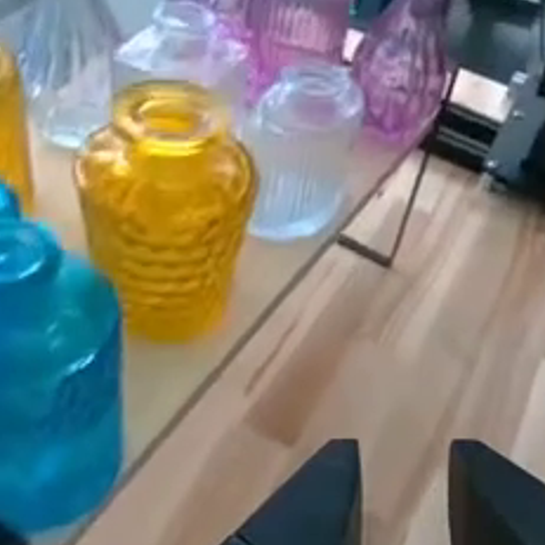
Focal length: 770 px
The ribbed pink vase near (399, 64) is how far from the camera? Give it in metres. Around 0.446 m.
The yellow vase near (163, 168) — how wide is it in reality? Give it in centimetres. I'd put it at 6.9 cm.
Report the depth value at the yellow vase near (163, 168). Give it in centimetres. It's 29.0 cm away.
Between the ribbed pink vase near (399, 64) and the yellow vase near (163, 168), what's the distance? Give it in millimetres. Looks like 208 mm.
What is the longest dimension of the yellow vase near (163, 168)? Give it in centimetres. 10.8 cm or so.
